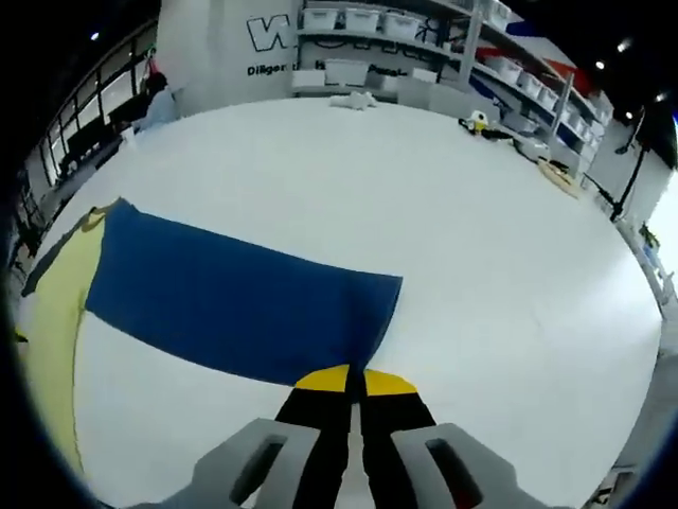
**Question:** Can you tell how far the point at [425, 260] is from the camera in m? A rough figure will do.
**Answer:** 0.19 metres.

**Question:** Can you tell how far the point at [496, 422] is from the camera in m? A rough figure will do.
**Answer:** 0.10 metres.

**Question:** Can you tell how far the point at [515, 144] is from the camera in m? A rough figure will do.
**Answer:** 0.61 metres.

